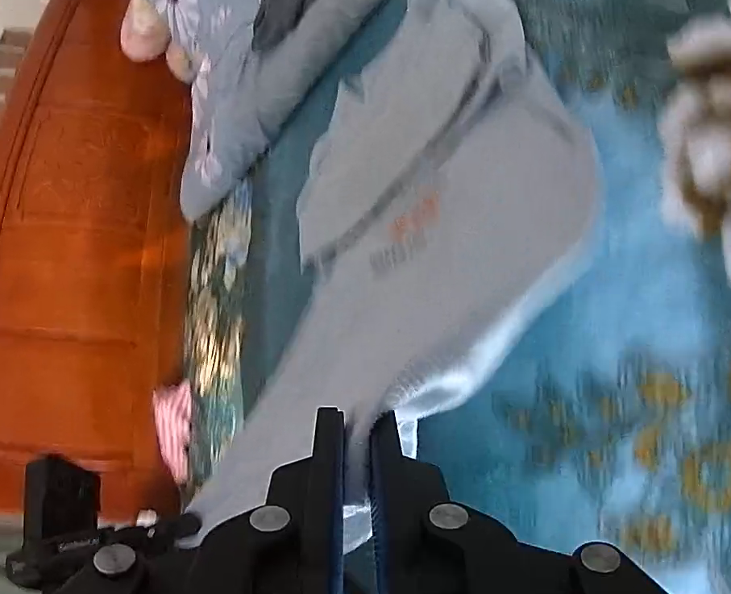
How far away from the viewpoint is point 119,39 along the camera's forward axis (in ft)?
3.81

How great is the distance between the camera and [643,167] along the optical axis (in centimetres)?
21.1

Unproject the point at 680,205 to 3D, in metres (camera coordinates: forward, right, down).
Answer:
(0.192, 0.146, -0.042)

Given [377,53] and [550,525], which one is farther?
[377,53]

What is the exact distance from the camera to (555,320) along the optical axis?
0.25m

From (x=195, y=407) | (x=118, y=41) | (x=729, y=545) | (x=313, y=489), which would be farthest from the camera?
(x=118, y=41)

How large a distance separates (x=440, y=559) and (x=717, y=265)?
184mm

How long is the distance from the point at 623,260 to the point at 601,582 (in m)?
0.20

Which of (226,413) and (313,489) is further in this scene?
(226,413)

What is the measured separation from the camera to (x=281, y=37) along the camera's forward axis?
60.6 centimetres

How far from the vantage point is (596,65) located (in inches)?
9.44

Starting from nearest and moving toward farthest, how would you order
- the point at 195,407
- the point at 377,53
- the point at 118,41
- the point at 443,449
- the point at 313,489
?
the point at 313,489 → the point at 443,449 → the point at 377,53 → the point at 195,407 → the point at 118,41

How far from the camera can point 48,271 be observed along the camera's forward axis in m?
0.94

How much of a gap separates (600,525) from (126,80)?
1.40 metres

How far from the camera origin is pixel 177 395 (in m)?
0.98

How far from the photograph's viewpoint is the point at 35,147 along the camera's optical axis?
38.82 inches

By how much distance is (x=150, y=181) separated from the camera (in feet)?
3.67

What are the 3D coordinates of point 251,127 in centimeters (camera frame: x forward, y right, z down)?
(68.8, -16.8, -25.1)

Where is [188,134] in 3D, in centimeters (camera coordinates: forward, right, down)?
(119.6, -46.6, -43.0)

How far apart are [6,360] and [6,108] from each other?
26.22 inches

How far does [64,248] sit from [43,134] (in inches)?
12.89

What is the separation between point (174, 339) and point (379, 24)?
0.83 meters

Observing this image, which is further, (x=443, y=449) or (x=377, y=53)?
(x=377, y=53)
